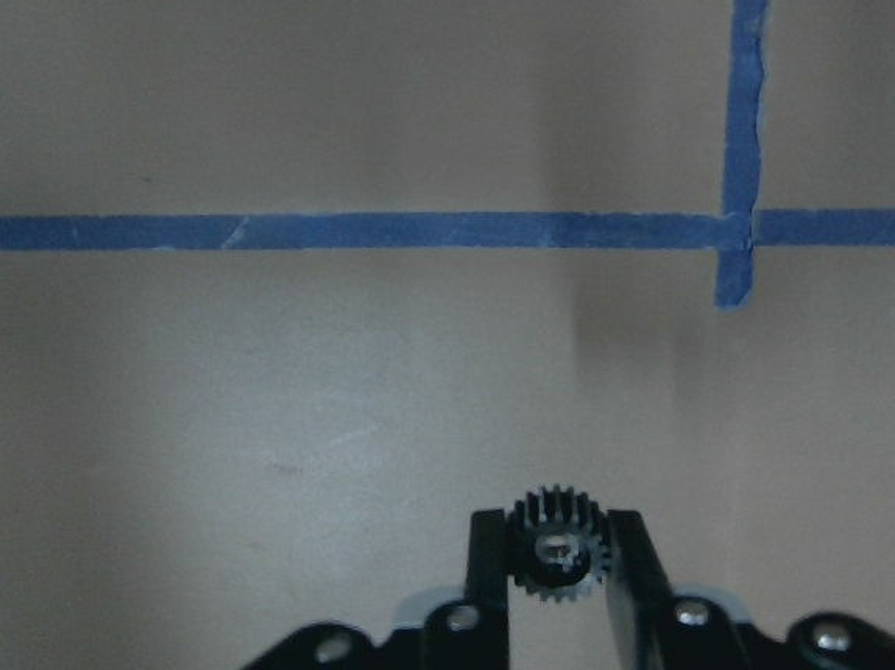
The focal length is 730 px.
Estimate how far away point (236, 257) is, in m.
0.208
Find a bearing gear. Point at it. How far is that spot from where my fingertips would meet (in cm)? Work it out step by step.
Where the fingertips would meet: at (555, 557), depth ≈ 16.0 cm
Bearing gear: at (558, 533), depth ≈ 15.5 cm
Ahead = object depth − fingertip depth = 15.5 − 16.0 = -0.5 cm
Right of the fingertips ≈ 0.0 cm
Down from the fingertips ≈ -0.7 cm
Straight-line distance = √(ahead² + right² + down²) = √((-0.5)² + 0.0² + (-0.7)²) = 0.9 cm
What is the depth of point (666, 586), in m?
0.126
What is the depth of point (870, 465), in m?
0.210
